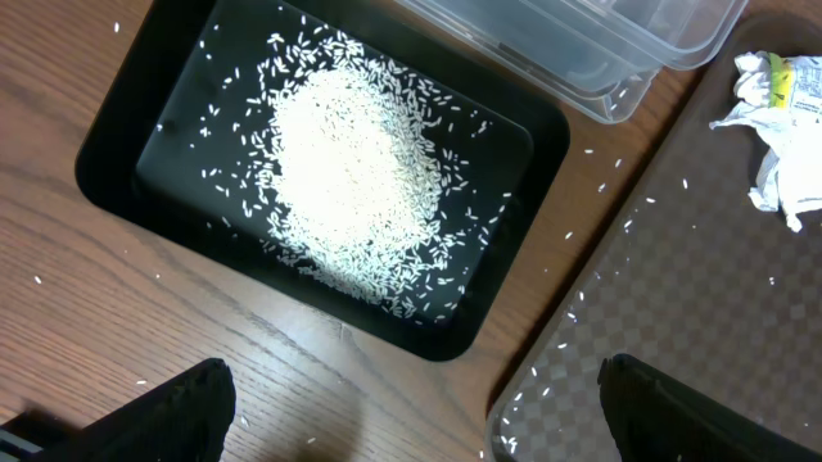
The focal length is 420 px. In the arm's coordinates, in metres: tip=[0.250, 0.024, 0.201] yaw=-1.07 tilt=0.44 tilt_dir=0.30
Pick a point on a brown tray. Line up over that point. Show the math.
Brown tray: pixel (674, 302)
Spot straight below the gripper: (385, 272)
Gap right in the image ≈ 0.225 m
Gap up in the image ≈ -0.023 m
Image right, in the arm's axes = (cos(yaw), sin(yaw)) = (cos(-1.07), sin(-1.07)) = (0.480, -0.877)
Image up, in the arm's axes = (-sin(yaw), cos(yaw)) = (0.877, 0.480)
Move = gap right × image right + gap up × image up = 0.225 × (0.480, -0.877) + (-0.023) × (0.877, 0.480) = (0.088, -0.208) m
New position = tip + move = (0.250, 0.024) + (0.088, -0.208) = (0.338, -0.184) m
Distance to move = √(0.088² + (-0.208)²) = 0.226 m
Already lined up (within 0.02 m)? 0.226 ≥ 0.02, so no
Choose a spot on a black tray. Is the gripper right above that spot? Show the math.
Black tray: pixel (141, 166)
Spot straight below the gripper: (385, 272)
Gap right in the image ≈ -0.170 m
Gap up in the image ≈ 0.073 m
Image right, in the arm's axes = (cos(yaw), sin(yaw)) = (cos(-1.07), sin(-1.07)) = (0.480, -0.877)
Image up, in the arm's axes = (-sin(yaw), cos(yaw)) = (0.877, 0.480)
Move = gap right × image right + gap up × image up = -0.170 × (0.480, -0.877) + 0.073 × (0.877, 0.480) = (-0.018, 0.184) m
New position = tip + move = (0.250, 0.024) + (-0.018, 0.184) = (0.232, 0.208) m
Distance to move = √((-0.018)² + 0.184²) = 0.185 m
Lined up (within 0.02 m)? 0.185 ≥ 0.02, so no
